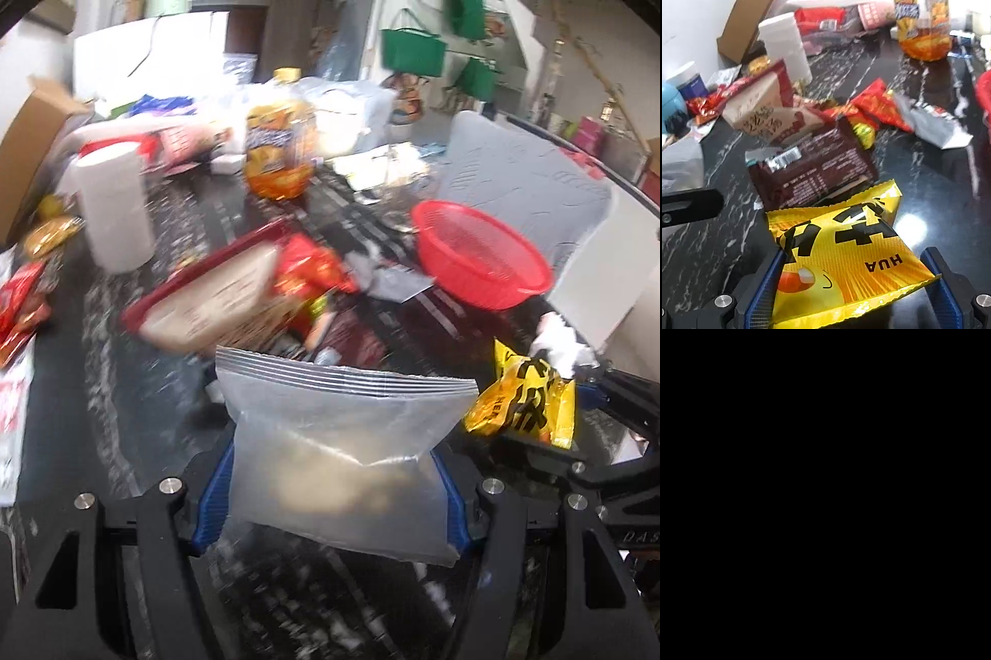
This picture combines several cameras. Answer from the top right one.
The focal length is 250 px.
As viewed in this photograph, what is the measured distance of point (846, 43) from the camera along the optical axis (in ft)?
1.828

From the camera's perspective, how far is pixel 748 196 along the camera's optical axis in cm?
24.4

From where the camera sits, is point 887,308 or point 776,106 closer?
point 887,308

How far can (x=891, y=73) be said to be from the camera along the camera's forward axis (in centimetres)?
37.7

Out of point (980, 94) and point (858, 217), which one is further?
point (980, 94)

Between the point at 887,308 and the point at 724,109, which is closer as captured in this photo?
the point at 887,308

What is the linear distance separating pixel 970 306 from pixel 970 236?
0.355ft

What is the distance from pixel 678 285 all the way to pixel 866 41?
0.599m

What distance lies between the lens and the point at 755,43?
0.592 meters

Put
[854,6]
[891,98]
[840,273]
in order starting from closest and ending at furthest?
1. [840,273]
2. [891,98]
3. [854,6]

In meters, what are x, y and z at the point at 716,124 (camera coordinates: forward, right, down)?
(0.403, -0.194, -0.073)

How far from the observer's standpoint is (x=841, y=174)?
0.196m

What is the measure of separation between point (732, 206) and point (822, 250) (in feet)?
0.575

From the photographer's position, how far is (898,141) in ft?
0.812

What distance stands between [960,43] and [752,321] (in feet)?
1.898

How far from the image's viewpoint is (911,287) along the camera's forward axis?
7.8cm

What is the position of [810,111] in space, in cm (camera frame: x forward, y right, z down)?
(22.5, -1.6, -4.8)

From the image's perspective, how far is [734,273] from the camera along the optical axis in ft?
0.595

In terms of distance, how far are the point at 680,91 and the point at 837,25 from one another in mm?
376

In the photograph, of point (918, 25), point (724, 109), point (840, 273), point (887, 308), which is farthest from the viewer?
point (918, 25)

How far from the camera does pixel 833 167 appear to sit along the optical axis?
19.7 cm

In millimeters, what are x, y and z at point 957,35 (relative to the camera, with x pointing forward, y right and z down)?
(430, 271, -288)

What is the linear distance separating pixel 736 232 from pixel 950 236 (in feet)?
0.595
